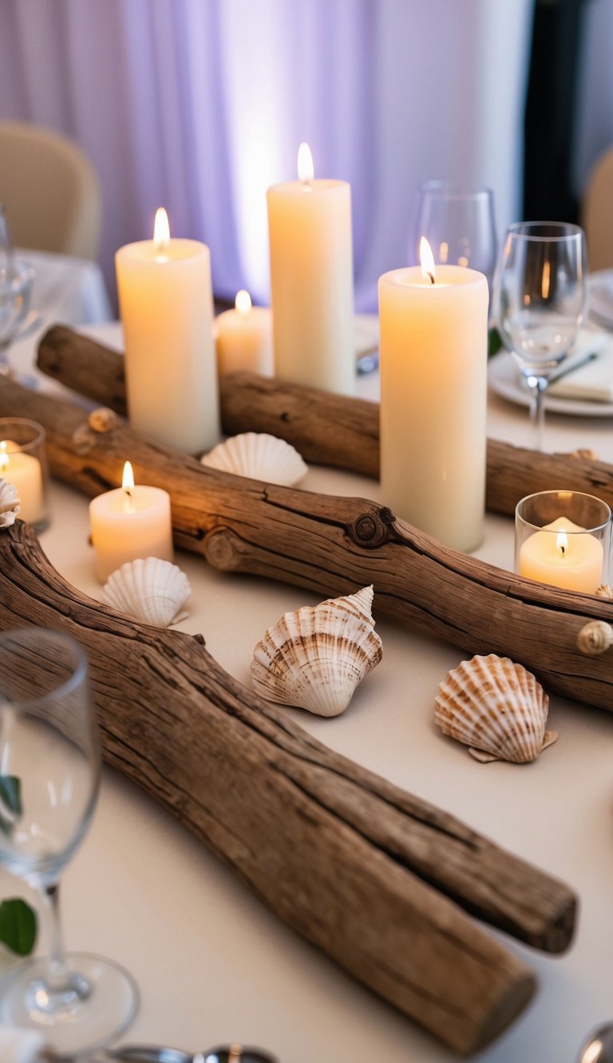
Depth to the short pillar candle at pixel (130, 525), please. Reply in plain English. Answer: Roughly 1094mm from the viewpoint.
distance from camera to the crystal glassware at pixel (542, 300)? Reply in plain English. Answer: 1159mm from the camera.
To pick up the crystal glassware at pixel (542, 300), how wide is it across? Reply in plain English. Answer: Roughly 60mm.
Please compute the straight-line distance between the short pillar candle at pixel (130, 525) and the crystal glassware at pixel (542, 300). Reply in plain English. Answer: Estimated: 324mm.
